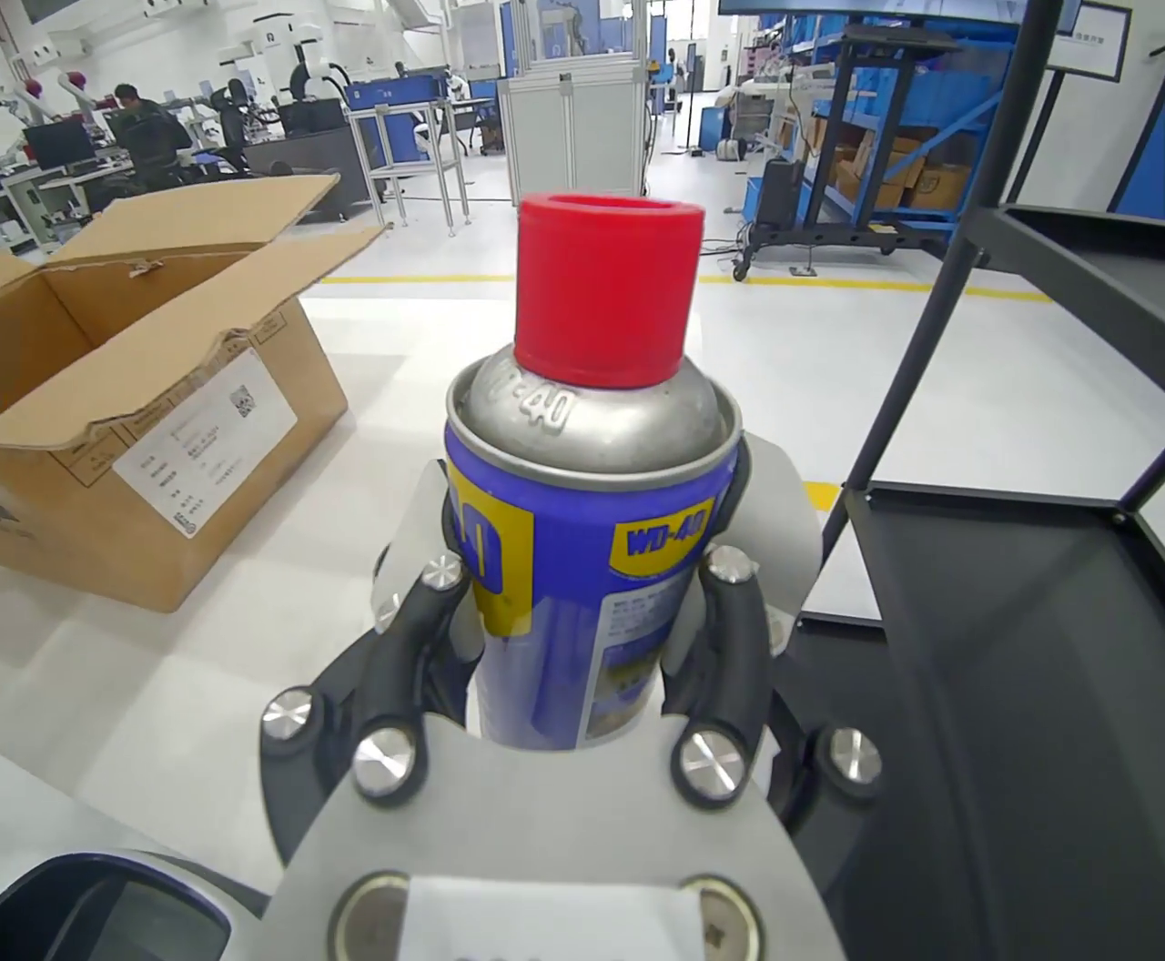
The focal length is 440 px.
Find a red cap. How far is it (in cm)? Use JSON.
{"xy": [604, 268], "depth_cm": 6.8}
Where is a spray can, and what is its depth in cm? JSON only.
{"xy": [592, 449], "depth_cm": 7.7}
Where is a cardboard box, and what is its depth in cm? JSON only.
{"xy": [167, 379], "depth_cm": 17.1}
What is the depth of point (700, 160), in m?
4.494
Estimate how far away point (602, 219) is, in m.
0.065
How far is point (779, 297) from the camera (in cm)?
197.0
